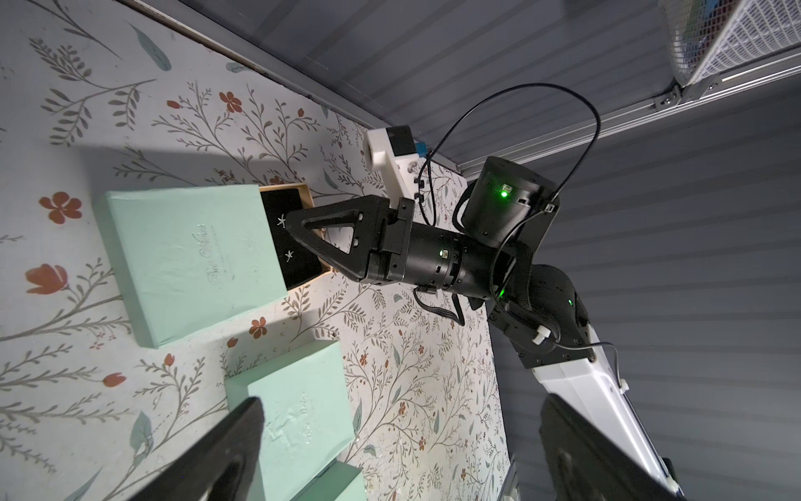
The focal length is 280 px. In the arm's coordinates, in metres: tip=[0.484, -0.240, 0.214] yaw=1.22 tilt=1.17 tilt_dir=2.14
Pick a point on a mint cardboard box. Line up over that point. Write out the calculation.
Mint cardboard box: at (187, 241)
Where the gripper would land: (179, 385)
Offset right in the picture ≈ -0.028 m, ignoring height (the point only appears right of the landing spot because of the viewpoint)
Offset up in the picture ≈ 0.085 m
Picture right, in the arm's axes = (cos(yaw), sin(yaw)) = (cos(1.22), sin(1.22)) = (0.344, 0.939)
Picture up, in the arm's axes = (-sin(yaw), cos(yaw)) = (-0.939, 0.344)
Move = offset right × picture right + offset up × picture up = -0.028 × (0.344, 0.939) + 0.085 × (-0.939, 0.344) = (-0.089, 0.003) m
Goal = tip + move = (0.484, -0.240) + (-0.089, 0.003) = (0.395, -0.237) m
Distance to move = √((-0.089)² + 0.003²) = 0.089 m
Lined up before moving (within 0.02 m)? 0.089 ≥ 0.02, so no
